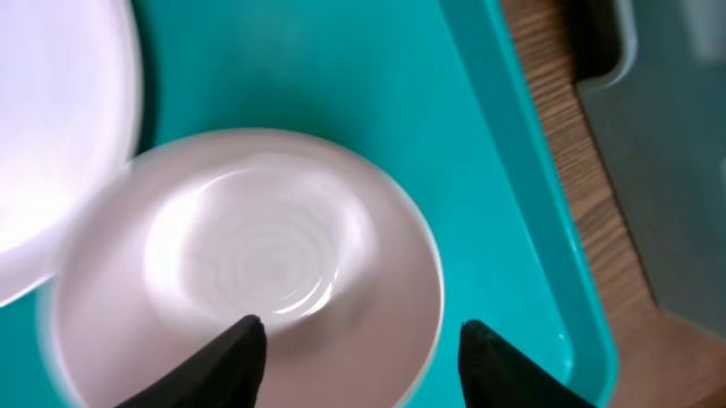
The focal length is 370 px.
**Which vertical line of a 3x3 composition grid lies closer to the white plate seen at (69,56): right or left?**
Left

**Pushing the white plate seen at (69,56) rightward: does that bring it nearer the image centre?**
Yes

